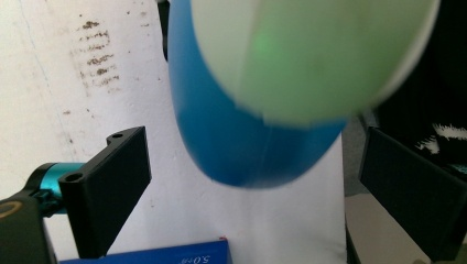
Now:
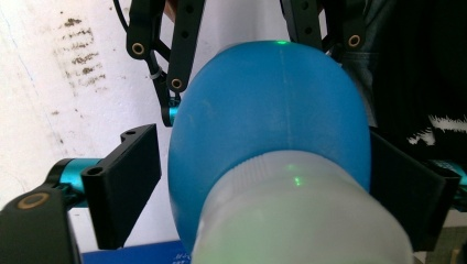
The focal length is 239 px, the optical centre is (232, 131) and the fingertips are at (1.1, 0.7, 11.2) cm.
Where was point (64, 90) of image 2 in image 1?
[77, 90]
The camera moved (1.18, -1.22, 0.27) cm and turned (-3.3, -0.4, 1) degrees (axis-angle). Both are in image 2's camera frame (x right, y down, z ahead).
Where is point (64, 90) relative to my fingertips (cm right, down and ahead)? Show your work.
Match in image 1: (77, 90)
Lens distortion: small
Without the rotation = (77, 90) rotated by (3.3, 0.4, -1) degrees = (77, 79)
Disparity in x = 77 − 64 = 13 px
Pixels from centre = 77 − 232 = -155 px
Depth = (focal length × move right − pixels from centre × move ahead) / disparity = (239 × 1.18 − (-155) × 0.27) / 13 = (282.02 − (-41.85)) / 13 = 323.87 / 13 = 24.9 cm
Right of the camera ≈ -17.7 cm
Down from the camera ≈ -4.3 cm
From the fingertips = (right, down, depth) − fingertips = (-17.7, -4.3, 24.9) − (1.1, 0.7, 11.2) = (-18.8, -5.0, 13.7) cm
Is that point where the fingertips would close? no
